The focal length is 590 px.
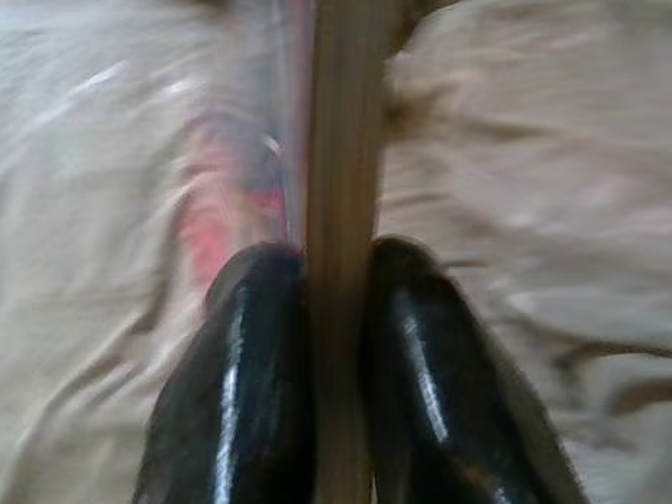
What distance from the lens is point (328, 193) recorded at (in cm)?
7.7

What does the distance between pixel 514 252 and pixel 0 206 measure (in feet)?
1.43

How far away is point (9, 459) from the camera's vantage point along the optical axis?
0.34 metres

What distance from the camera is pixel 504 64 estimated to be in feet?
1.75

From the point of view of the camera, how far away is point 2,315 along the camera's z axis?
1.340 feet

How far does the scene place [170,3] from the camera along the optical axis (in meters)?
0.75

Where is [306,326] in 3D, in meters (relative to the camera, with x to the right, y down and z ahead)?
(-0.004, 0.010, 0.073)

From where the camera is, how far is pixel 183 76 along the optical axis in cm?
63.0

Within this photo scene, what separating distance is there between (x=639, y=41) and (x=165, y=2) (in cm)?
57.2

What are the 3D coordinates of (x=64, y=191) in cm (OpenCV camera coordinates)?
(-24.4, -5.3, 49.9)

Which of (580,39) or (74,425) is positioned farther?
(580,39)

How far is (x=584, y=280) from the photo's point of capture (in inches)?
16.00

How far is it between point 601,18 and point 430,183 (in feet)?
0.78

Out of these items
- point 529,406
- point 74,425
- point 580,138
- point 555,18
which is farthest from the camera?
point 555,18

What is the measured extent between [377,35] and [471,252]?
44.5 cm

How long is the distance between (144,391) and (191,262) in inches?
4.68

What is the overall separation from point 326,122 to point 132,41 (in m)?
0.68

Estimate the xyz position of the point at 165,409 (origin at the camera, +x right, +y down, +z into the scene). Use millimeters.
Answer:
(-19, 18, 64)

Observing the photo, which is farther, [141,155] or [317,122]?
[141,155]

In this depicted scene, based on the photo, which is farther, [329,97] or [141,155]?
[141,155]

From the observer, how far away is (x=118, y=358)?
39.7 cm

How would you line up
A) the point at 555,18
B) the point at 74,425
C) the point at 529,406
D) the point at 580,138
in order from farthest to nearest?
the point at 555,18
the point at 580,138
the point at 74,425
the point at 529,406

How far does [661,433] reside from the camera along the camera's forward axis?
1.194 ft
